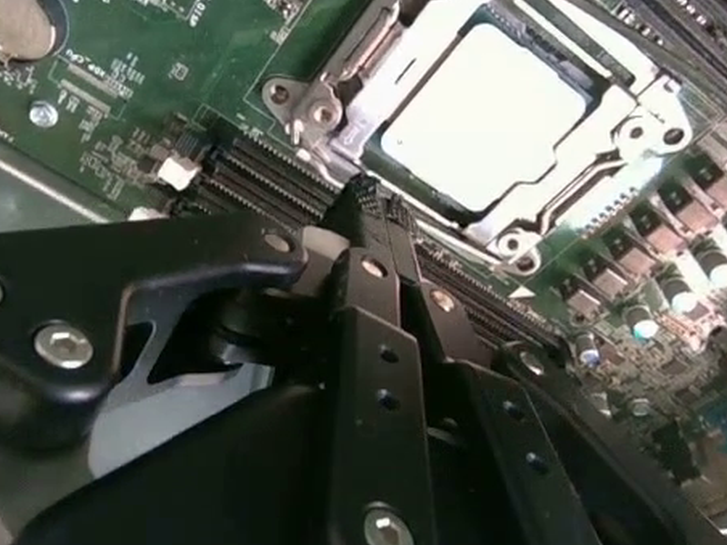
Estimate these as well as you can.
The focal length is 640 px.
> camera to point [581, 351] distance pls
22.0 centimetres
> Does the camera see point [583, 102] from a shorter distance than point [222, 232]? Reply YES or NO.
NO
> Guess how far the green motherboard at pixel [135, 20] is from the lens.
16.2 centimetres
> what's the gap in depth from point [254, 499] to point [478, 87]
9.6 centimetres
> So is point [66, 410] further from the camera than 4 centimetres, would you say? Reply YES or NO.
YES
> How far from the green motherboard at pixel [135, 20] is point [254, 499]?
13.9 centimetres
> Could you tell me how far apart point [92, 193] and point [478, 87] really are?
12.0 centimetres
> what is distance of point [92, 193] to the camera
19.4 centimetres
